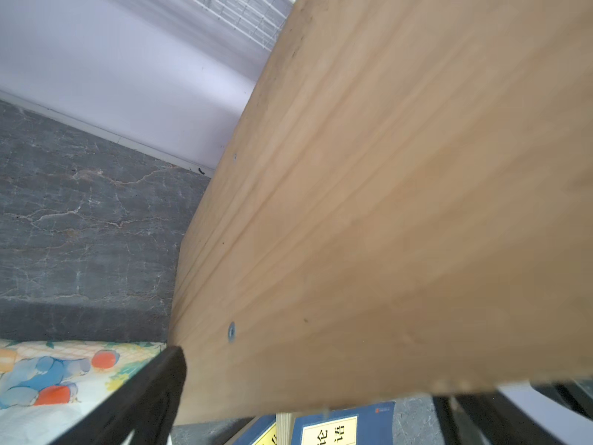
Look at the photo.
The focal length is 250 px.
What's the z-distance of the point at (277,323) from the camera? Round it. Don't use digits.
Ten centimetres.
what depth is the point at (304,303) at
Round it. Don't use digits.
Nine centimetres.
Tell me the distance from the viewpoint to the point at (533,236). Round it. Don't use digits.
Four centimetres.
Which of the point at (157,372) and the point at (178,198) is the camera farther from?
The point at (178,198).
What is the distance between the camera and the point at (355,81)? Round it. Don't use digits.
Nine centimetres.
What's the camera depth reading for the point at (474,169)? Round it. Don't use digits.
Five centimetres.
